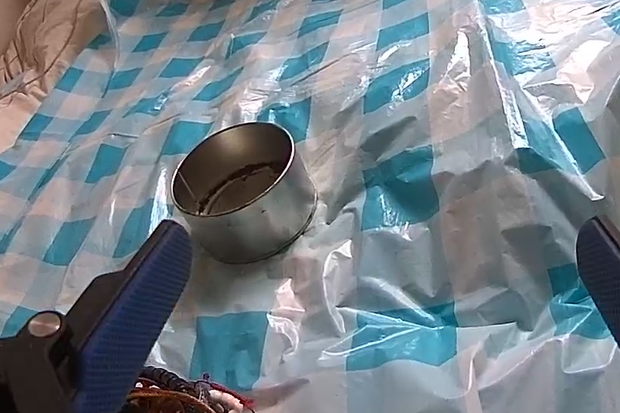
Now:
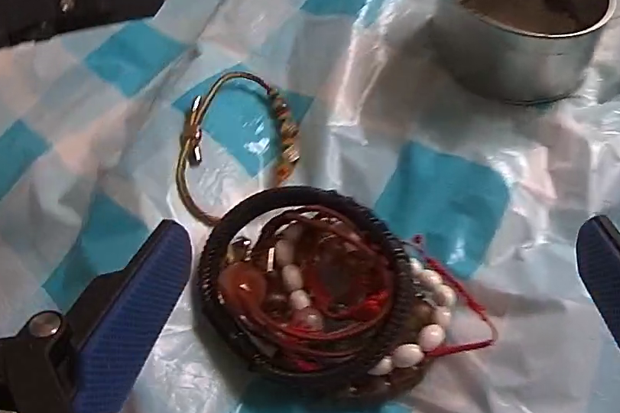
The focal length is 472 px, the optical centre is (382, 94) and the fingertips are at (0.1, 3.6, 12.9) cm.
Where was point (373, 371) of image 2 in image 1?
out of view
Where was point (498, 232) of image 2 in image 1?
[265, 351]
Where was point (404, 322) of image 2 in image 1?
out of view
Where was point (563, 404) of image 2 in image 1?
out of view
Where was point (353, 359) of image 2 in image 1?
out of view
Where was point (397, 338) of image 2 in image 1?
out of view
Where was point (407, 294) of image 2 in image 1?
[195, 411]
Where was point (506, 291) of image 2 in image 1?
[272, 386]
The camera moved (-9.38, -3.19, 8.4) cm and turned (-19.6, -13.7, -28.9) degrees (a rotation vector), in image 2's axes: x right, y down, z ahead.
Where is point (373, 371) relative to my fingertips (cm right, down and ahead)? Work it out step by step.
Same point in image 1: out of view, so can't triangulate
Estimated depth ≈ 13.4 cm
Right of the camera ≈ -0.3 cm
Down from the camera ≈ 9.0 cm
Offset = (right, down, depth) - fingertips = (-0.3, 9.0, 13.4) - (0.1, 3.6, 12.9) = (-0.4, 5.4, 0.5) cm
Between the fingers? no
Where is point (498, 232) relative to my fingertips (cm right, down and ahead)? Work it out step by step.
Same point in image 1: (265, 351)
Lens distortion: too large to triangulate
Estimated depth ≈ 18.4 cm
Right of the camera ≈ 4.8 cm
Down from the camera ≈ 5.7 cm
Offset = (right, down, depth) - fingertips = (4.8, 5.7, 18.4) - (0.1, 3.6, 12.9) = (4.7, 2.1, 5.5) cm
Between the fingers? no
